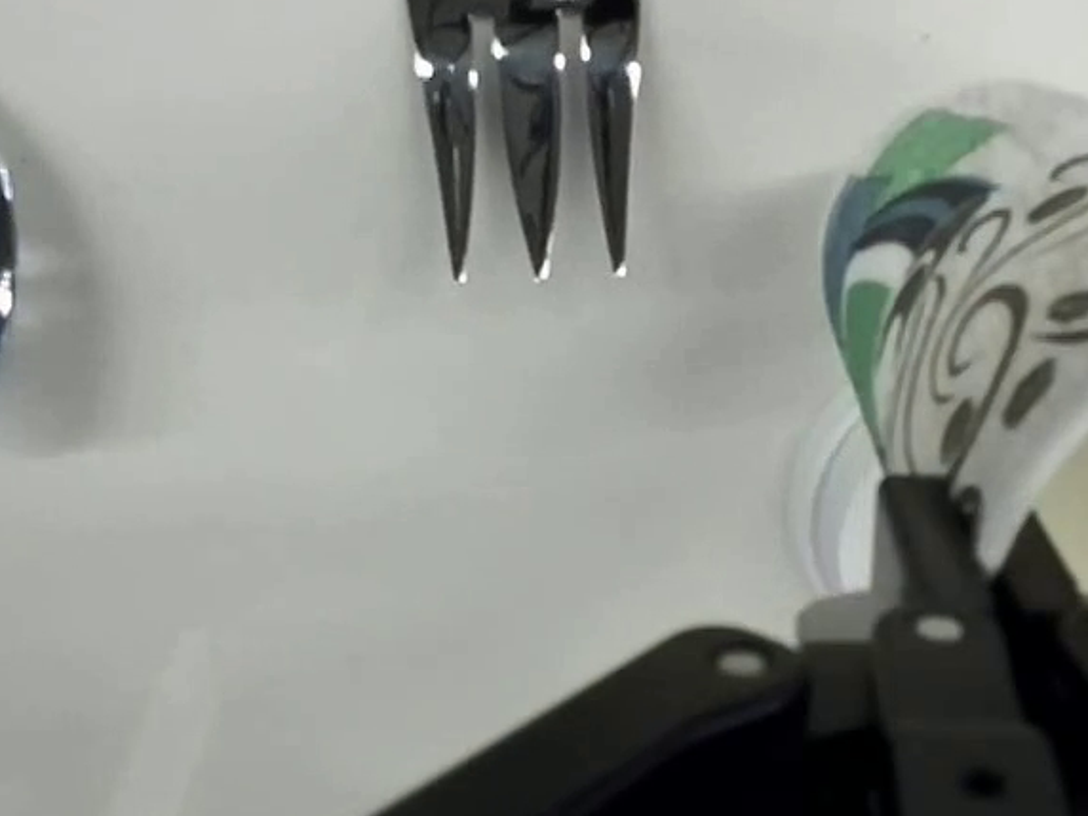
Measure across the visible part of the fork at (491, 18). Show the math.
Actual span ≈ 4.1 cm
Endpoints: (409, 20), (639, 15)
Apparent span = sqrt((639 - 409)^2 + (20 - 15)^2) = 230 px
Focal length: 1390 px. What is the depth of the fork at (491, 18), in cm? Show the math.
Distance = focal length * actual span / apparent span = 1390 * 4.1 / 230 = 24.8 cm
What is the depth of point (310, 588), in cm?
32.1
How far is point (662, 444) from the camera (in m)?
0.308
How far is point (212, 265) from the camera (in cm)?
28.0
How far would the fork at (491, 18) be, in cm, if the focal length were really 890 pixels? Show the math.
Distance = focal length * actual span / apparent span = 890 * 4.1 / 230 = 15.9 cm
